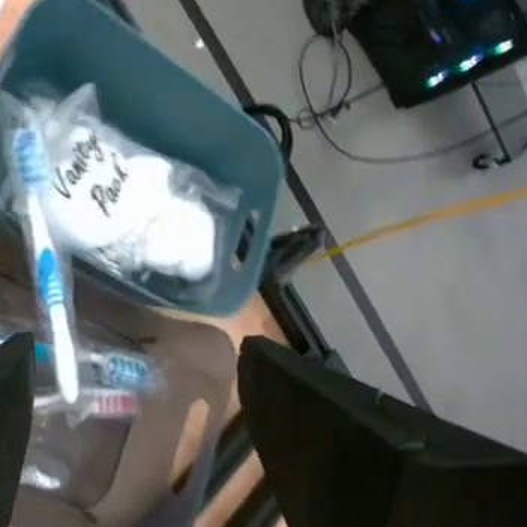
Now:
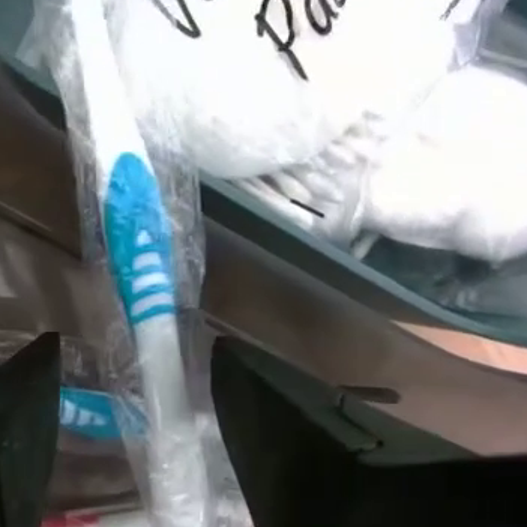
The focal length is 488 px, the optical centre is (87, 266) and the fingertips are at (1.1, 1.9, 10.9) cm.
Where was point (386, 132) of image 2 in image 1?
[143, 231]
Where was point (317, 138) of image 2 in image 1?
[116, 236]
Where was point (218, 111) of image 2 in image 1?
[78, 227]
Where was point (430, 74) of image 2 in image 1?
[156, 209]
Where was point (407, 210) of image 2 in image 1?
[157, 260]
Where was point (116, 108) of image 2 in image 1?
[42, 228]
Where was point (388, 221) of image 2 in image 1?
[154, 264]
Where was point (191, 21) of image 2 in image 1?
[67, 192]
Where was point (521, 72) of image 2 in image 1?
[197, 194]
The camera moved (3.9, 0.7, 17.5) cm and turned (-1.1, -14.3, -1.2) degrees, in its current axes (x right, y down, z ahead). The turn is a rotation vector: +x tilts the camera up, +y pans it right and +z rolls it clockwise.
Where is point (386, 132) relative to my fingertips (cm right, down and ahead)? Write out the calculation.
Same point in image 1: (143, 231)
Lens distortion: small
With the camera's turn undone = (143, 231) rotated by (1.1, 14.3, 1.2) degrees = (274, 222)
Disparity in x = 274 - 386 = -112 px
Pixels from centre = 274 - 87 = 187 px
Depth = (focal length * move right - pixels from centre * move ahead) / disparity = (488 * 3.9 - 187 * 17.5) / (-112) = (1903.2 - 3272.5) / (-112) = -1369.3 / (-112) = 12.2 cm
Right of the camera = (x - centre x) * depth / focal length = (386 - 87) * 12.2 / 488 = 7.5 cm
Down from the camera = (y - centre y) * depth / focal length = (132 - 266) * 12.2 / 488 = -3.4 cm
From the fingertips = (right, down, depth) - fingertips = (7.5, -3.4, 12.2) - (1.1, 1.9, 10.9) = (6.4, -5.3, 1.3) cm
Between the fingers? no
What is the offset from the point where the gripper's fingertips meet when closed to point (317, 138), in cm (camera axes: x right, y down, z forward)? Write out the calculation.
Same point in image 1: (116, 236)
Lens distortion: small
With the camera's turn undone = (116, 236) rotated by (1.1, 14.3, 1.2) degrees = (244, 227)
Disparity in y = 227 - 138 = 89 px
Pixels from centre = 227 - 266 = -39 px
Depth = (focal length * move down - pixels from centre * move ahead) / disparity = (488 * 0.7 - (-39) * 17.5) / 89 = (341.6 - (-682.5)) / 89 = 1024.1 / 89 = 11.5 cm
Right of the camera = (x - centre x) * depth / focal length = (317 - 87) * 11.5 / 488 = 5.4 cm
Down from the camera = (y - centre y) * depth / focal length = (138 - 266) * 11.5 / 488 = -3.0 cm
From the fingertips = (right, down, depth) - fingertips = (5.4, -3.0, 11.5) - (1.1, 1.9, 10.9) = (4.3, -4.9, 0.6) cm
Between the fingers? no
